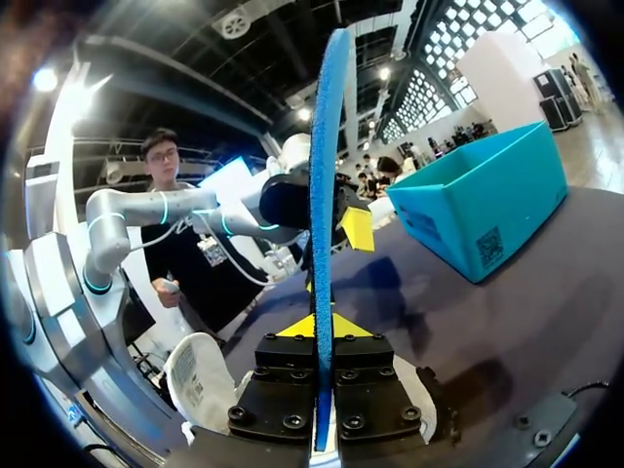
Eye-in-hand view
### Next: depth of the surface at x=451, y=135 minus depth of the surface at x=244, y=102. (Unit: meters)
0.82 meters.

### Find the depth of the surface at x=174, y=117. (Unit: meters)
3.43 meters.

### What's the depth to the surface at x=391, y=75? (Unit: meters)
5.50 meters.

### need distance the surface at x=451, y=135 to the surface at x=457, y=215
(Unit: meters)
7.65 meters.

